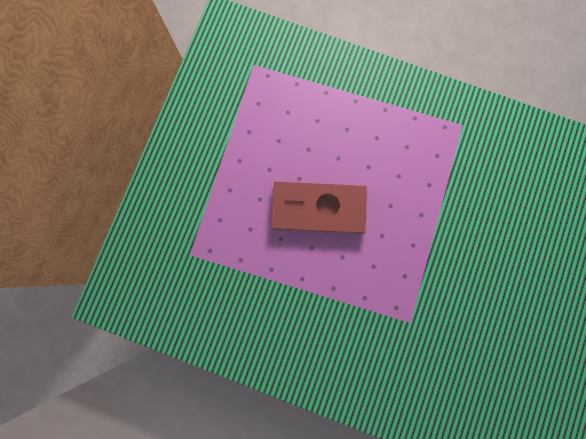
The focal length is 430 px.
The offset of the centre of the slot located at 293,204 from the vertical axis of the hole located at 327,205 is 2.3 inches.
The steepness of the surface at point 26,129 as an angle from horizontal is 90 degrees.
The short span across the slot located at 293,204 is 0.6 inches.
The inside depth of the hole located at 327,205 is 0.7 inches.
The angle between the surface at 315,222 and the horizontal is 0 degrees.
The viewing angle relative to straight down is 7 degrees.
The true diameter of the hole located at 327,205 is 1.6 inches.
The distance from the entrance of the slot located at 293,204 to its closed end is 0.2 inches.
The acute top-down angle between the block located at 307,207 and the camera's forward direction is 86 degrees.
